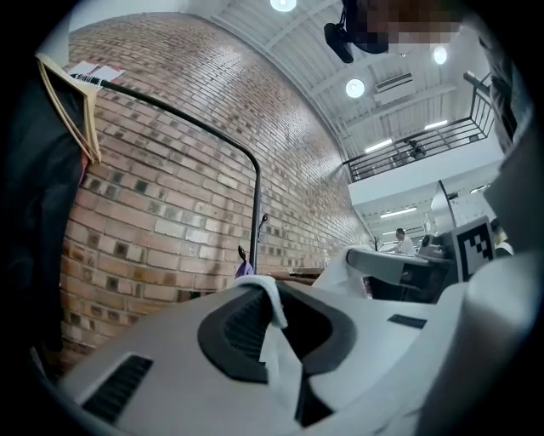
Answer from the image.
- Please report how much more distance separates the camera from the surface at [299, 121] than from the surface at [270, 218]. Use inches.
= 33.6
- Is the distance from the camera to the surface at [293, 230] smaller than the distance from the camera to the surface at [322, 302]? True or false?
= false
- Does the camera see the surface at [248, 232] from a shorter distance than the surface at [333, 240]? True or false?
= true
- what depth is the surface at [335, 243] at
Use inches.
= 60.6
